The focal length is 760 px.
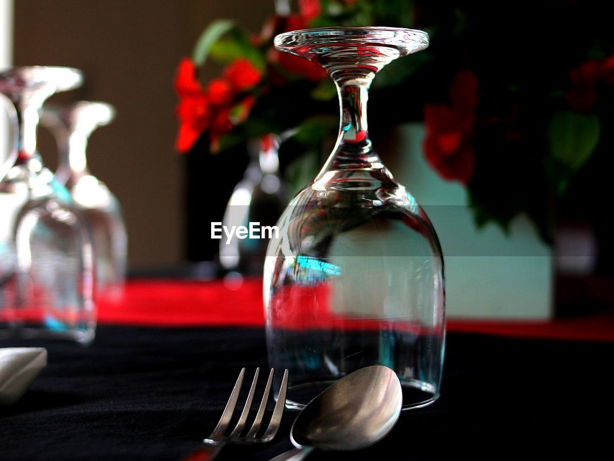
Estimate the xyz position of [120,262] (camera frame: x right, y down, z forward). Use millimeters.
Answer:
(-275, 48, 1114)

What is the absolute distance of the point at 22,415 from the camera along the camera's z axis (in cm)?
41

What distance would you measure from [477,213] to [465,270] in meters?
0.07

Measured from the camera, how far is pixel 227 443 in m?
0.34

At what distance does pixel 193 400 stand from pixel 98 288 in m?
0.63

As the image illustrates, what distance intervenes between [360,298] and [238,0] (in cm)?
244

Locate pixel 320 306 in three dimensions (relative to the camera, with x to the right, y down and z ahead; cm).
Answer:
(1, 5, 49)

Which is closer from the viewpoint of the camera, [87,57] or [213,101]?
[213,101]

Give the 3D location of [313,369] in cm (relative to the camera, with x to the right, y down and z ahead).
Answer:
(0, 9, 50)

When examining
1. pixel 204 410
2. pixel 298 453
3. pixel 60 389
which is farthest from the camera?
pixel 60 389

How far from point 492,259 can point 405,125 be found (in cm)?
17

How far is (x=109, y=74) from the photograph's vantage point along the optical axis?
9.19 ft

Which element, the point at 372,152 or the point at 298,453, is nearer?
the point at 298,453

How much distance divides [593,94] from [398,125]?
0.21 metres

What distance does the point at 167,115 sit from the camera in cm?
282

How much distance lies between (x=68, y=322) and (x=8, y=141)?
2.16 metres

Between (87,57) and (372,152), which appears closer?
(372,152)

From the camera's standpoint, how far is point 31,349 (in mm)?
480

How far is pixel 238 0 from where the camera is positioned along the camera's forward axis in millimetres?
2741

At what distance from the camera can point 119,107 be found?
283 cm

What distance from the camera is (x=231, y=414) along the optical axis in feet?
1.28

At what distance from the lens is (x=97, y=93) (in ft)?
9.26

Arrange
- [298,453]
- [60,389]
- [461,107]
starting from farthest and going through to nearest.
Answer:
1. [461,107]
2. [60,389]
3. [298,453]
